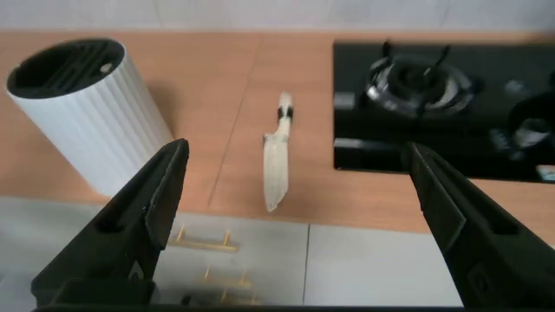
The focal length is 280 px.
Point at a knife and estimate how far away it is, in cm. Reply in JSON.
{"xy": [277, 160], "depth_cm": 49.0}
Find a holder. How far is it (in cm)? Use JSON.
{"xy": [87, 113], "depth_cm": 34.4}
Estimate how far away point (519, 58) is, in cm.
63.4
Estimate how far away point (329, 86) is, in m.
0.616
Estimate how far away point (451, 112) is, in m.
0.545
